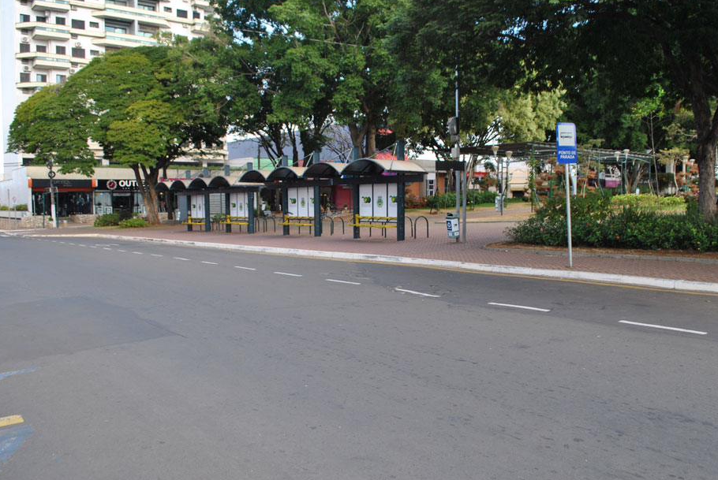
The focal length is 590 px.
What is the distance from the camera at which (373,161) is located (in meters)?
21.2

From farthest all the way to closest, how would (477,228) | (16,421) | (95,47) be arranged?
1. (95,47)
2. (477,228)
3. (16,421)

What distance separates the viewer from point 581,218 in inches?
611

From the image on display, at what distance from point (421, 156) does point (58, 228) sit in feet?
99.2

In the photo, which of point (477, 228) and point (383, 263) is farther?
point (477, 228)

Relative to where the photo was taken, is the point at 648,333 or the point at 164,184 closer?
the point at 648,333

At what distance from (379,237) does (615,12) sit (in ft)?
39.6

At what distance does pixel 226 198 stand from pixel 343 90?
8330 mm

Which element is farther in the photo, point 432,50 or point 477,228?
point 477,228

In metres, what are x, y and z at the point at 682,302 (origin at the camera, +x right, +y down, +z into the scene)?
(5.06, 0.97, 9.07)

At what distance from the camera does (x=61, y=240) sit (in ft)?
104

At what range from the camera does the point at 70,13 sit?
66403 millimetres

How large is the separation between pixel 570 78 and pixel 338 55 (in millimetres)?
14812

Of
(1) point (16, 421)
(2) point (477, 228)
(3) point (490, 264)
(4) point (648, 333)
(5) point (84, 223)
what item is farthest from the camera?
(5) point (84, 223)

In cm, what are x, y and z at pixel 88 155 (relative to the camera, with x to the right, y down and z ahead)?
(-1739, -545, 3806)

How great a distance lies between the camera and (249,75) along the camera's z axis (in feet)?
111

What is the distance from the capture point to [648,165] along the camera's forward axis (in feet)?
155

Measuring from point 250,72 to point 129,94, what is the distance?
8728 mm

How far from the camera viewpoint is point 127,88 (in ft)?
122

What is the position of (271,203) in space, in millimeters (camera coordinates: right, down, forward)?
(-7484, -3129, 50559)

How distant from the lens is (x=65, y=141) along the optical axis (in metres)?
36.8

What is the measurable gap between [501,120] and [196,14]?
44753mm

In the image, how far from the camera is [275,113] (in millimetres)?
30911
